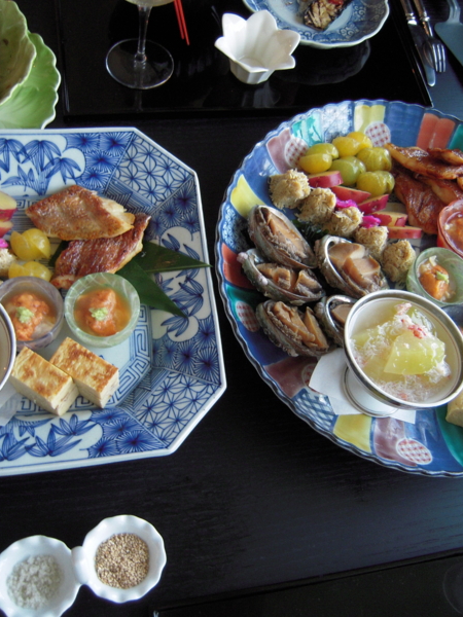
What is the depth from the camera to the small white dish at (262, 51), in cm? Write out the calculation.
Opposite edges: (214, 42), (299, 42)
Real size parallel to the image plane ~ 9.7 cm
Size in the image = 299 - 214 = 85 px
Focal length ~ 670 px
Depth = focal length * real size / size in the image = 670 * 9.7 / 85 = 76.5 cm
